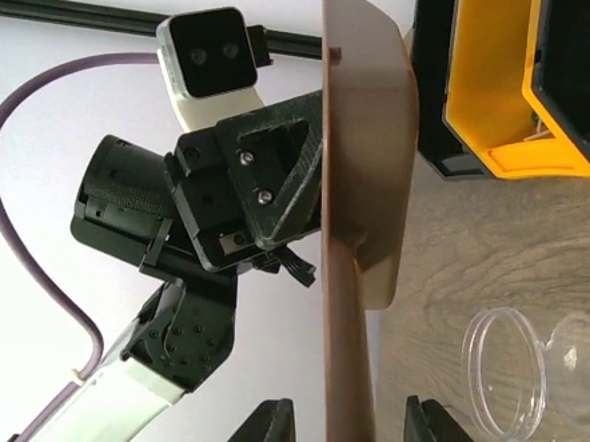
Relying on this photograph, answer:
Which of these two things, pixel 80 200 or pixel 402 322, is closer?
pixel 80 200

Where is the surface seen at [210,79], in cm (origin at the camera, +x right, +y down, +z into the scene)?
(-4.4, -7.4, 28.1)

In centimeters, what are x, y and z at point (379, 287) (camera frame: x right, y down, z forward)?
(2.5, 2.0, 15.3)

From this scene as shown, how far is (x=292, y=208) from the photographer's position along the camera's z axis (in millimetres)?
244

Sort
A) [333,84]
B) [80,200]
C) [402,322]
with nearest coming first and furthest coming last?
[333,84] < [80,200] < [402,322]

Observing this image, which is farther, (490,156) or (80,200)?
(490,156)

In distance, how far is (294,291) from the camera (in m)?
0.865

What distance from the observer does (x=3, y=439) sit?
792 mm

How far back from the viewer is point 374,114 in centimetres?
12.7

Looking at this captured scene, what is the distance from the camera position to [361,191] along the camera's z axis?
0.132 m

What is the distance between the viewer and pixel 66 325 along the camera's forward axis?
82.3 cm

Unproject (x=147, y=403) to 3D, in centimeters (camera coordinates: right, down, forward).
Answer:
(-10.6, 13.3, 38.1)

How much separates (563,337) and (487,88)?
7.47 inches

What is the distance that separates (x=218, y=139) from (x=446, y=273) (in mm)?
376

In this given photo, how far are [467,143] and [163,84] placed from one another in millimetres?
633

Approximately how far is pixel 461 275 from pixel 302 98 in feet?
1.200

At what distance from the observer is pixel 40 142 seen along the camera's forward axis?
0.856m

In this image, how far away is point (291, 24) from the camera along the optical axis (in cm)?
88.4

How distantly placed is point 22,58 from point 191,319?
27.64 inches

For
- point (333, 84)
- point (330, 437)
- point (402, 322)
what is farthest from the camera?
point (402, 322)

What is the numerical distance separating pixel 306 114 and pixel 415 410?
15.8cm

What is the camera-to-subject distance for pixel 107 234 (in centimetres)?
34.2

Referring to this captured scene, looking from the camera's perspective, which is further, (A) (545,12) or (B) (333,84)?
(A) (545,12)
